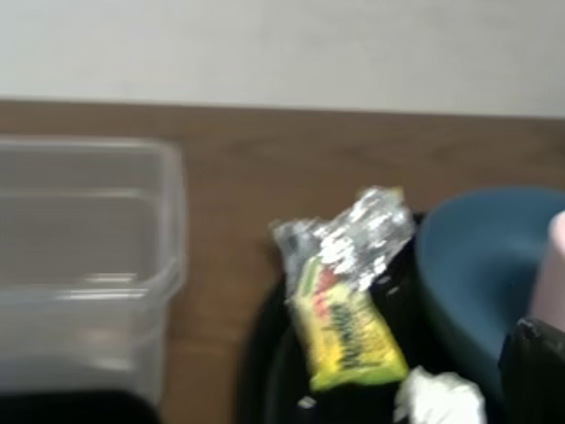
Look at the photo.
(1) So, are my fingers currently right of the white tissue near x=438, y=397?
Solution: No.
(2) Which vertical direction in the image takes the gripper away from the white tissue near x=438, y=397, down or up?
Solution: Up.
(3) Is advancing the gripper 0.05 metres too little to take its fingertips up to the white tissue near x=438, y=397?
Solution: Yes.
